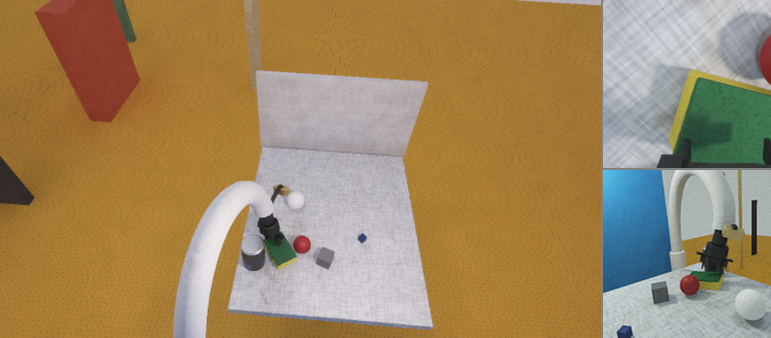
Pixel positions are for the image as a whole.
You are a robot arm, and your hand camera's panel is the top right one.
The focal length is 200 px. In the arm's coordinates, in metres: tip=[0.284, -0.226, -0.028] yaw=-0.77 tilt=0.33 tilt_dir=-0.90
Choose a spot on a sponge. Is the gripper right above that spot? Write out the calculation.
Sponge: at (731, 120)
Going straight down, the gripper lands at: (720, 137)
Error right in the picture ≈ 0.009 m
Error up in the picture ≈ 0.016 m
Picture right, in the arm's axes = (cos(yaw), sin(yaw)) = (cos(-0.77), sin(-0.77)) = (0.718, -0.696)
Picture up, in the arm's axes = (-sin(yaw), cos(yaw)) = (0.696, 0.718)
Move = error right · picture right + error up · picture up = 0.009 · (0.718, -0.696) + 0.016 · (0.696, 0.718) = (0.018, 0.005) m
Target = tip + move = (0.284, -0.226) + (0.018, 0.005) = (0.302, -0.221) m
Distance to move = √(0.018² + 0.005²) = 0.019 m
Lined up (within 0.02 m)? 0.019 < 0.02, so yes
